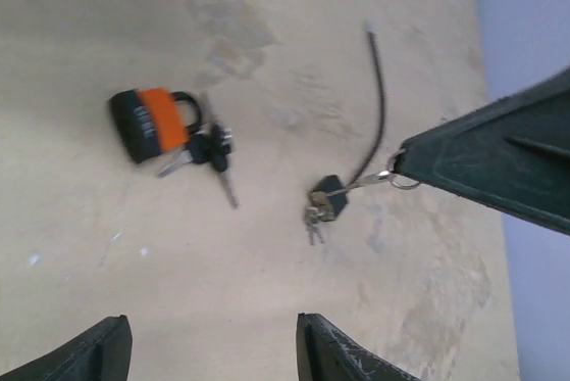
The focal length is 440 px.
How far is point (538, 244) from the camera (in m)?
0.680
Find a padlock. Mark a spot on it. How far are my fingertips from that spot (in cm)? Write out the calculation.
Where the fingertips would meet: at (215, 323), depth ≈ 14.8 cm
Padlock: at (154, 132), depth ≈ 28.8 cm
Forward = object depth - fingertip depth = 28.8 - 14.8 = 14.0 cm
Right of the fingertips ≈ -4.7 cm
Down from the fingertips ≈ -10.2 cm
Total distance = √(forward² + right² + down²) = √(14.0² + (-4.7)² + (-10.2)²) = 17.9 cm
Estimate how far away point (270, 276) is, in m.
0.370
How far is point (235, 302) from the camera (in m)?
0.344
